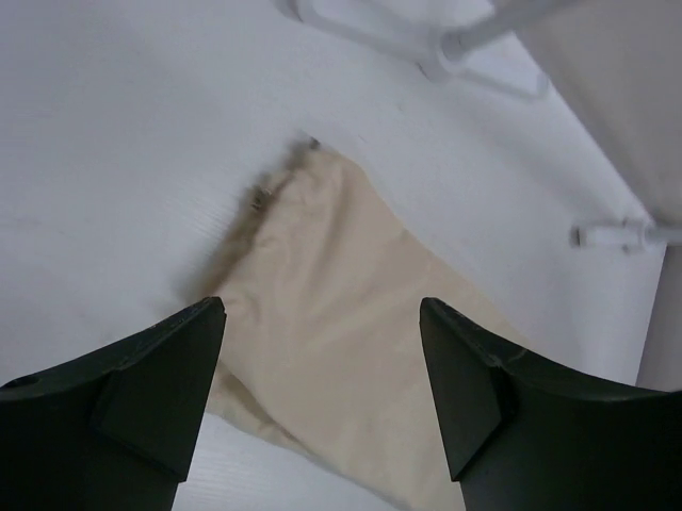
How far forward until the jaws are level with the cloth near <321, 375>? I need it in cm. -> 8.1 centimetres
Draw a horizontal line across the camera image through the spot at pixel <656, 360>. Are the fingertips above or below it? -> above
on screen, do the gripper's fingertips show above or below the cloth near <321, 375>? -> above
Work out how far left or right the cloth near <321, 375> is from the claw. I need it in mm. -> left 15 millimetres
